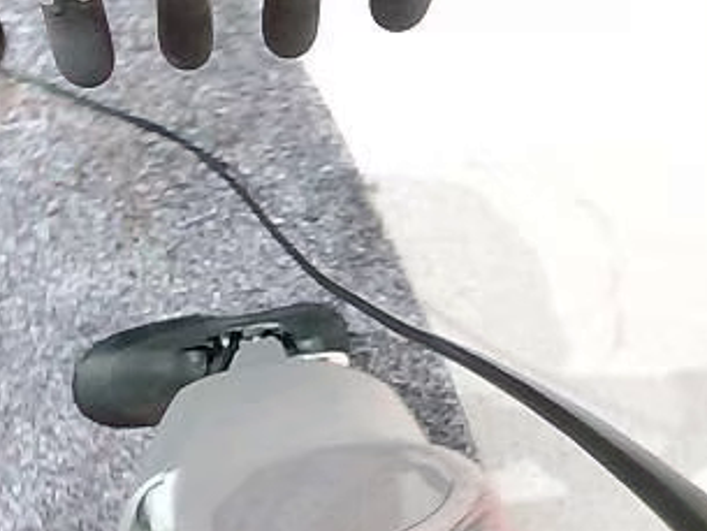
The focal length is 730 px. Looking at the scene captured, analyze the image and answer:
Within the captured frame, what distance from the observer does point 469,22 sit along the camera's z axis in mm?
574

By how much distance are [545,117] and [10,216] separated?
1.351 ft

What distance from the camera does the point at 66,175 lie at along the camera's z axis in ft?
1.69

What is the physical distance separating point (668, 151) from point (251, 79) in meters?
0.32

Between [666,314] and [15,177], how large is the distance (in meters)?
0.50

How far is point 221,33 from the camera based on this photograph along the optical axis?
535 millimetres

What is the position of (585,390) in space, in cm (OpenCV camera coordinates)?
(16.9, 9.2, 59.6)

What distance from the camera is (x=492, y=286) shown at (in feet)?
1.91

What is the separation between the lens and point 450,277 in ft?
1.89

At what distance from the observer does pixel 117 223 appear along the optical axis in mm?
523

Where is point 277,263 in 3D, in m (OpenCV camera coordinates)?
(-0.057, -0.001, 0.547)

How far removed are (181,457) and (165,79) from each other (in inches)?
14.18

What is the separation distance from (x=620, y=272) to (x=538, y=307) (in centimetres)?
6.7

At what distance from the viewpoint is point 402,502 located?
0.638ft

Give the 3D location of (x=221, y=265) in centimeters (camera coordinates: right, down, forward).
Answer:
(-9.8, 0.1, 53.9)

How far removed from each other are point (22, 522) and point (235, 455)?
14.60 inches

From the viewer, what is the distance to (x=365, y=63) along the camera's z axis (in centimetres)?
55.9

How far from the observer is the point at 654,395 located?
1.987 feet
